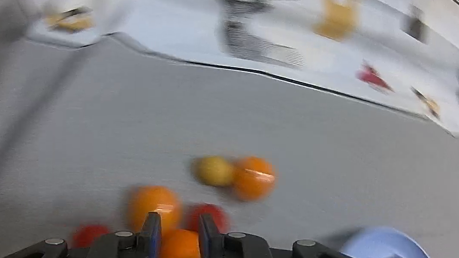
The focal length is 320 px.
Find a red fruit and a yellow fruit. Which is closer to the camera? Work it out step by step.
Red fruit: pixel (78, 238), depth: about 20.3 cm
Yellow fruit: pixel (214, 170), depth: about 26.7 cm
Depths: 20.3 < 26.7
Closer to the camera: red fruit
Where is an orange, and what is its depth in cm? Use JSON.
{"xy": [179, 257], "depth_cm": 20.7}
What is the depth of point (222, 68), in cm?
37.1
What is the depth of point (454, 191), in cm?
37.2
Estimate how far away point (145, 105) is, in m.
0.30
